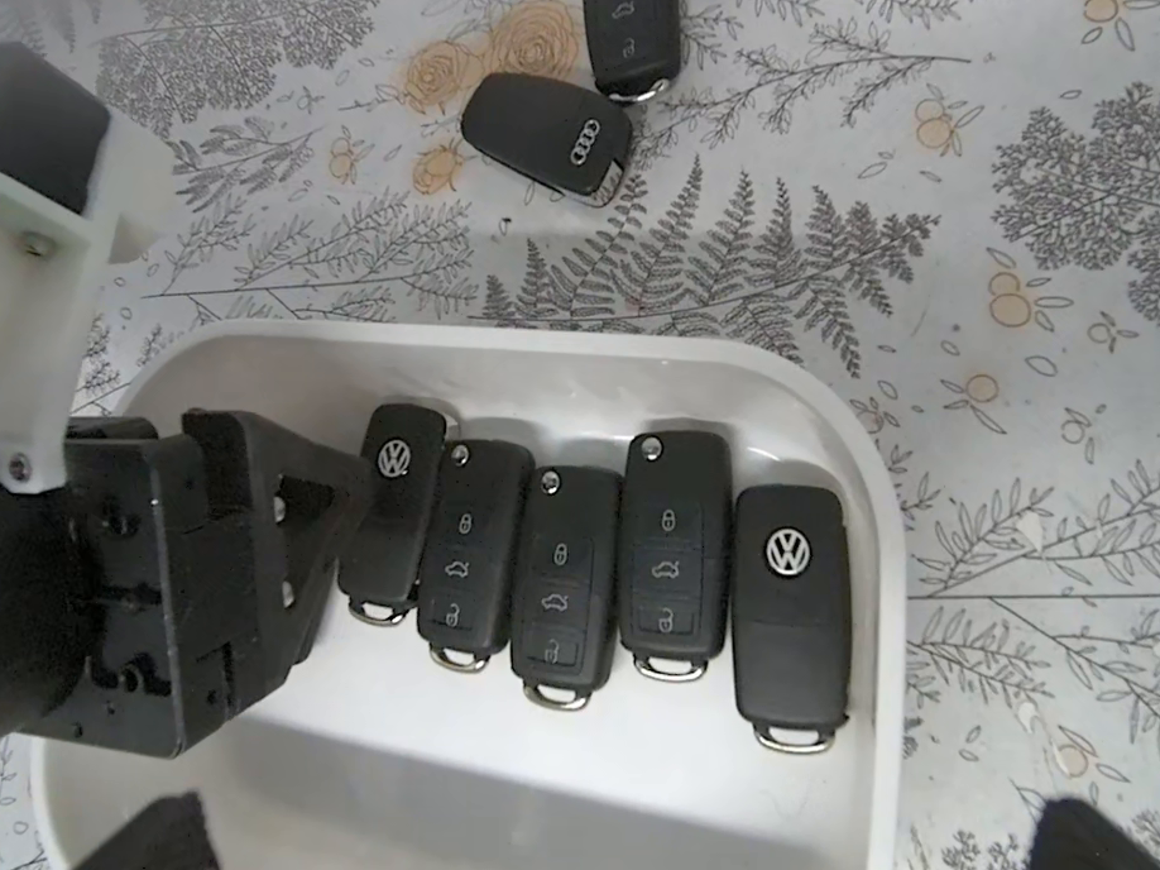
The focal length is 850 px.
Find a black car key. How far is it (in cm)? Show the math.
Pixel: (573, 501)
Opposite edges: (513, 585), (612, 590)
Apparent size = sqrt((612 - 513)^2 + (590 - 585)^2) = 99 px
Real size: about 3.2 cm
Distance from the camera = focal length * real size / apparent size = 850 * 3.2 / 99 = 27.5 cm
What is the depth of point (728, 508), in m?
0.258
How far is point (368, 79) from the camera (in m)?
0.356
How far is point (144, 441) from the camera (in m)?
0.185
